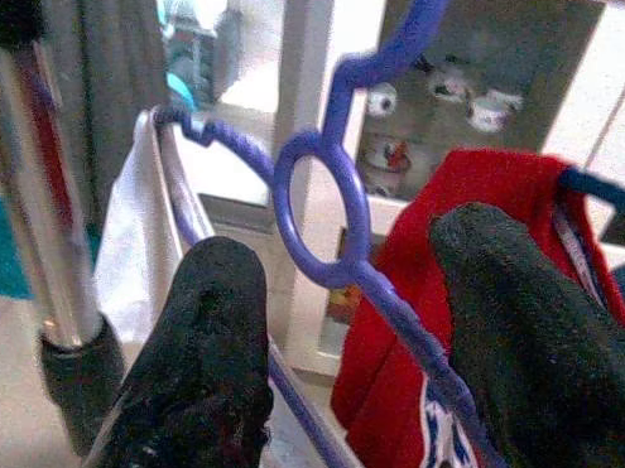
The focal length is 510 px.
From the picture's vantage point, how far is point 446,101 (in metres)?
0.777

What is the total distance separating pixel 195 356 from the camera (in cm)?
6.7

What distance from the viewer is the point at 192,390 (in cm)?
6.3

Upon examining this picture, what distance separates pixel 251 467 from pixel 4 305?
120.5cm

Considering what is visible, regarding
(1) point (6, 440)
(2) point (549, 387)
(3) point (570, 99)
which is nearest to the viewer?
(2) point (549, 387)

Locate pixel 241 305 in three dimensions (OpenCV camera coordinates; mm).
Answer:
(-11, 11, 78)

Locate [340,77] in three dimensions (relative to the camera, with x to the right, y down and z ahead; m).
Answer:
(0.006, -0.035, 0.113)

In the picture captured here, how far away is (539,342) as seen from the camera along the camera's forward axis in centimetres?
6.4

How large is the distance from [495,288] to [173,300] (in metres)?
0.048

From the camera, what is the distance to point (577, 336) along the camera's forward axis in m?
0.062

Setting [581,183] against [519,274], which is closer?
[519,274]

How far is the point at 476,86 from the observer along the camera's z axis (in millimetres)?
759

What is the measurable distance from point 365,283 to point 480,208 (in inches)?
1.46

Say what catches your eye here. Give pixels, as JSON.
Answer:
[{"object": "purple hanger", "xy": [322, 206]}]

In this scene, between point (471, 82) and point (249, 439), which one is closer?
point (249, 439)

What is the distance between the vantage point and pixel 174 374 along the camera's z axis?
0.212 feet

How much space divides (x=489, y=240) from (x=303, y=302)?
0.825 metres

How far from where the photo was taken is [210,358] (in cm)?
6.7
